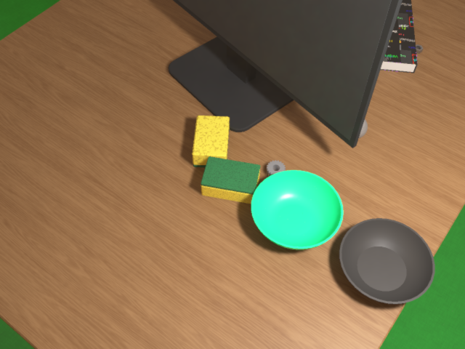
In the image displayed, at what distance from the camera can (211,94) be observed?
989 mm

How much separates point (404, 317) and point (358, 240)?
0.980 metres

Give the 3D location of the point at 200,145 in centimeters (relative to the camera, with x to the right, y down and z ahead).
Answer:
(-5.3, -4.7, 88.6)

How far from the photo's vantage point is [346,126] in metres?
0.811

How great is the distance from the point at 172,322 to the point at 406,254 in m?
0.358

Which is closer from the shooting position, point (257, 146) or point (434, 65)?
point (257, 146)

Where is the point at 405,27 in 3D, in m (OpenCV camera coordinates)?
(0.346, -0.295, 1.082)

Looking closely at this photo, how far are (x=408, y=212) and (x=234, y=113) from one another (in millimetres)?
341

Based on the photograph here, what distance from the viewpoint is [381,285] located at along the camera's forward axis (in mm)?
782

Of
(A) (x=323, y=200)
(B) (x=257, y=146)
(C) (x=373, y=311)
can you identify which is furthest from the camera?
(B) (x=257, y=146)

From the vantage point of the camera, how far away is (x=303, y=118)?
0.970 meters

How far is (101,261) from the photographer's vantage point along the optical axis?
0.805 metres

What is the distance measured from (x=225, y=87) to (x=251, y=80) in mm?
52

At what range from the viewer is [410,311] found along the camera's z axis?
1.675m

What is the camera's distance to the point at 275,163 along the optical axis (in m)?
0.893

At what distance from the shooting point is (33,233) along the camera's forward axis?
32.70 inches
